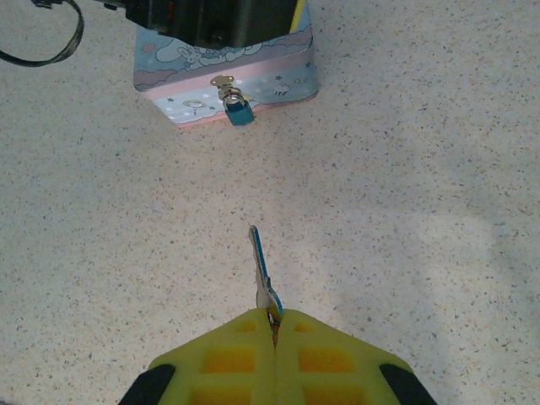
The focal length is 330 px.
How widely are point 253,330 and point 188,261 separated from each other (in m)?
0.264

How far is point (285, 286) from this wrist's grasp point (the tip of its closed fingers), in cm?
21.2

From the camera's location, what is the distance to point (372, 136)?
0.322m

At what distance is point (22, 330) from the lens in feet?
1.164

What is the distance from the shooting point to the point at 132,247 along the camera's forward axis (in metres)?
0.351

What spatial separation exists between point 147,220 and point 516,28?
1.376 feet

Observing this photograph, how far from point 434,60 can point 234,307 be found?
313 mm

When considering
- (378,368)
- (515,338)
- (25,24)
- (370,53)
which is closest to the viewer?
(378,368)

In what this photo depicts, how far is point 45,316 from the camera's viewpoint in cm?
35.2

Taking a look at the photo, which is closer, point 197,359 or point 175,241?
point 197,359

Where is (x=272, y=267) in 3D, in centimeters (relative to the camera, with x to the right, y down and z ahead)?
(0.1, 5.7, 30.9)

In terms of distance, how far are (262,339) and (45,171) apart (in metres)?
0.448

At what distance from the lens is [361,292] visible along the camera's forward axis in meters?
0.284

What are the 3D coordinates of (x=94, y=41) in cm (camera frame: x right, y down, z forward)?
(-25.0, -23.2, 46.1)

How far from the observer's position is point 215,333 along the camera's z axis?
0.077m

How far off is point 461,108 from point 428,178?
78 millimetres

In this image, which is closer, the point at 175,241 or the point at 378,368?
the point at 378,368

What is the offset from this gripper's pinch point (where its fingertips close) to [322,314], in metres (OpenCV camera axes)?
(0.043, 0.060, 0.194)

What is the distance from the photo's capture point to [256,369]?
0.209ft

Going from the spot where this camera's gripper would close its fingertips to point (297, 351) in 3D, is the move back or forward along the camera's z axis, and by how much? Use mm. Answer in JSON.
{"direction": "back", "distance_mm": 23}

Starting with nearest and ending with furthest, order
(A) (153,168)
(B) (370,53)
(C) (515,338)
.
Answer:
(C) (515,338)
(B) (370,53)
(A) (153,168)

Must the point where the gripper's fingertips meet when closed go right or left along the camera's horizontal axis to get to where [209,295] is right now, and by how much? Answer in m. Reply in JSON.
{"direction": "left", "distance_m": 0.060}

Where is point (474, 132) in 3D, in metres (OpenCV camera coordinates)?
(0.186, -0.067, 0.300)

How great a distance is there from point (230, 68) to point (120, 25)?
27.3 centimetres

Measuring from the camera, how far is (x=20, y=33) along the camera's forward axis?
0.508 metres

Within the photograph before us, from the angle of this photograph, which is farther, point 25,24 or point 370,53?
point 25,24

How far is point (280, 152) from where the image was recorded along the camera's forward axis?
0.341 meters
